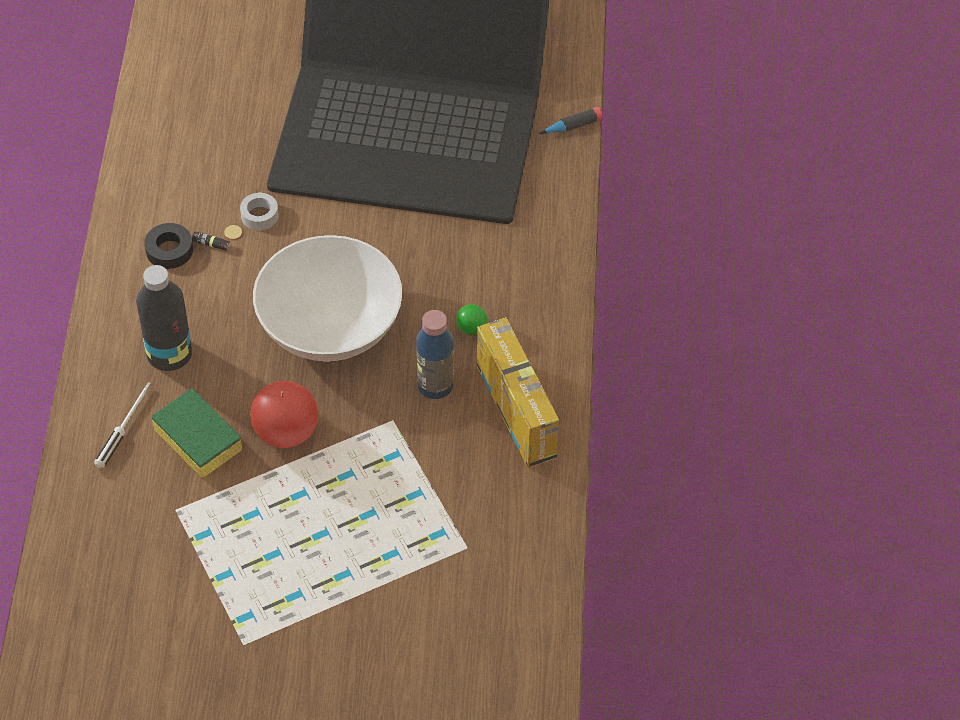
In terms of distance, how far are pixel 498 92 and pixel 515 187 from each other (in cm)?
17.5

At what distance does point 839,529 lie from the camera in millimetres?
3625

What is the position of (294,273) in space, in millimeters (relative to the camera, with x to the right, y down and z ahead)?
(-243, -113, 2960)

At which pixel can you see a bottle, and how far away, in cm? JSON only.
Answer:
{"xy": [163, 321], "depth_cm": 282.1}

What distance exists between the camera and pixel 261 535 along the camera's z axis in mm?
2764

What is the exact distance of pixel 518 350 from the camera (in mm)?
2821

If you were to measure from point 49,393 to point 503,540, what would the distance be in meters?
1.263

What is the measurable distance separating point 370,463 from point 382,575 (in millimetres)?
162

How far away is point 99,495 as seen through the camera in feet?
9.173

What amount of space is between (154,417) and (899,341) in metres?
1.515

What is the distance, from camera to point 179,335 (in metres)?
2.859

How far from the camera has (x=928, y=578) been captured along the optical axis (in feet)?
11.726

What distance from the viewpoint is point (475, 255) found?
9.907 feet

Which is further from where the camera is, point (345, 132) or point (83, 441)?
point (345, 132)

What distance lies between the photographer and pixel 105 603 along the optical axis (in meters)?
2.707

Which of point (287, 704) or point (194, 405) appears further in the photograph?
point (194, 405)

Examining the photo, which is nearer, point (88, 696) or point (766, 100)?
point (88, 696)

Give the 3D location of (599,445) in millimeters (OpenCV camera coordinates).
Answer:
(196, 140, 3716)
